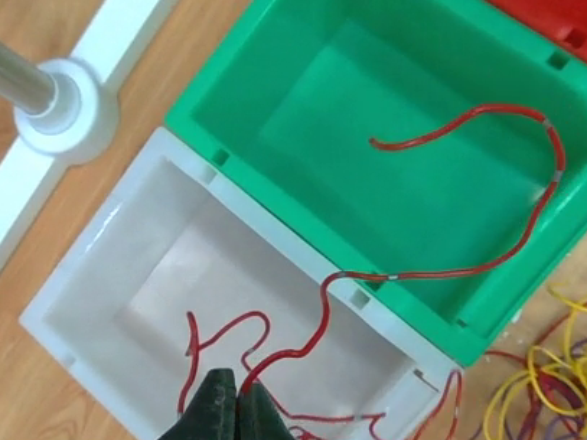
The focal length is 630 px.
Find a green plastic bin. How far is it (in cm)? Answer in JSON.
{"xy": [364, 49], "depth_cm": 34.1}
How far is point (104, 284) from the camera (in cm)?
33.5
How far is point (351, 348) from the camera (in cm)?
33.9
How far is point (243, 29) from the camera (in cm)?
28.1
